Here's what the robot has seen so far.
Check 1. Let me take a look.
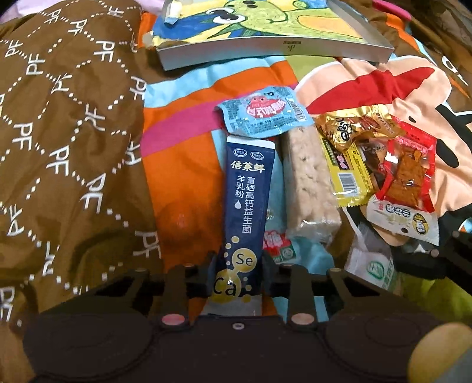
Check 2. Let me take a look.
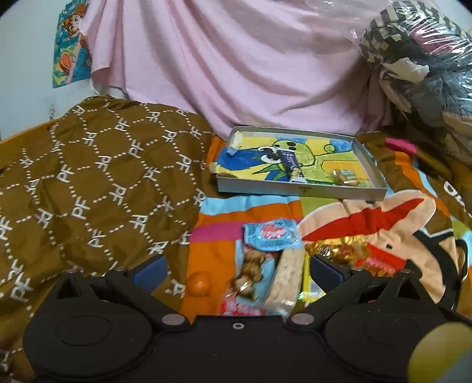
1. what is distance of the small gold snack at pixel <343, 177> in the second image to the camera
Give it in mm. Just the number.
420
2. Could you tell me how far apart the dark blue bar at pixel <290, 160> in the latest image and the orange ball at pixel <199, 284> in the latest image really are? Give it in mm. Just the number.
345
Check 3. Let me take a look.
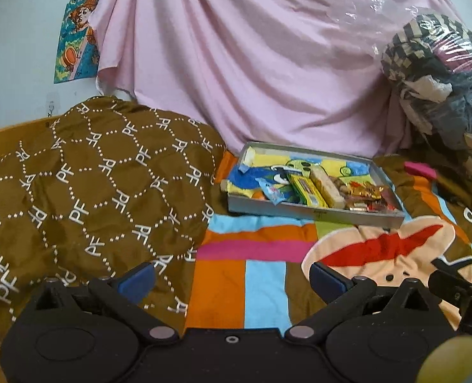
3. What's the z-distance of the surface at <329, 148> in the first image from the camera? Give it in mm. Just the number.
219
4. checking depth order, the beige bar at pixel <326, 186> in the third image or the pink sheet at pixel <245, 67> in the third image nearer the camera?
beige bar
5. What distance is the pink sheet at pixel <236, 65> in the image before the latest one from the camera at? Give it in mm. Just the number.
538
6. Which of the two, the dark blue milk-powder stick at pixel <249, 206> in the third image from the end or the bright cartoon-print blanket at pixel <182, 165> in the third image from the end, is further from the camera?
bright cartoon-print blanket
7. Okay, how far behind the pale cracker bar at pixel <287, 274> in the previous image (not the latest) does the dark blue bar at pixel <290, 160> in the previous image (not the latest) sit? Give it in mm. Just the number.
210
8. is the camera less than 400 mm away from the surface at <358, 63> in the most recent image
no
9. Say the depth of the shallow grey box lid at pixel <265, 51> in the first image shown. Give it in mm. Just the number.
236
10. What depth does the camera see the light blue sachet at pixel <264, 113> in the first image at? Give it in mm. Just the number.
206
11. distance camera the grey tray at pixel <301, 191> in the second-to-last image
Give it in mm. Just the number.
408
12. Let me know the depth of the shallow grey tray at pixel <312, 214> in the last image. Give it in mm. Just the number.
412
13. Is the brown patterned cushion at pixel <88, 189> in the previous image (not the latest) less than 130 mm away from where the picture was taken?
no
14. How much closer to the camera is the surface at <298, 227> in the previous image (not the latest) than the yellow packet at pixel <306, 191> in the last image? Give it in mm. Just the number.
58
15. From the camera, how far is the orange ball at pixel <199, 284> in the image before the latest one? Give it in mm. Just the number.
274
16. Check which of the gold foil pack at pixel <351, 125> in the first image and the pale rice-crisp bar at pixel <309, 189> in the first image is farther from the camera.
gold foil pack
